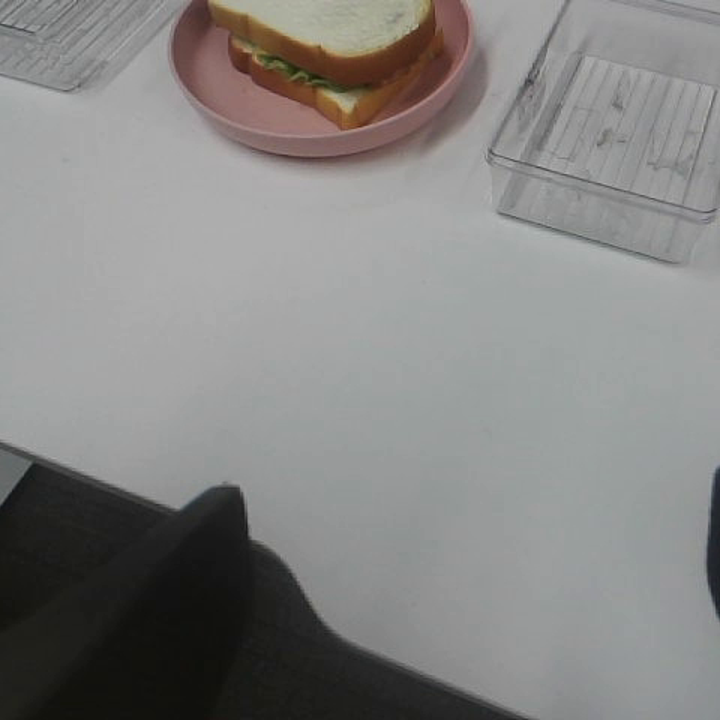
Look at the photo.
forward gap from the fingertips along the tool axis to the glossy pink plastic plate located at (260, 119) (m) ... 0.42
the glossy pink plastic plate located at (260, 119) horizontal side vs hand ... left
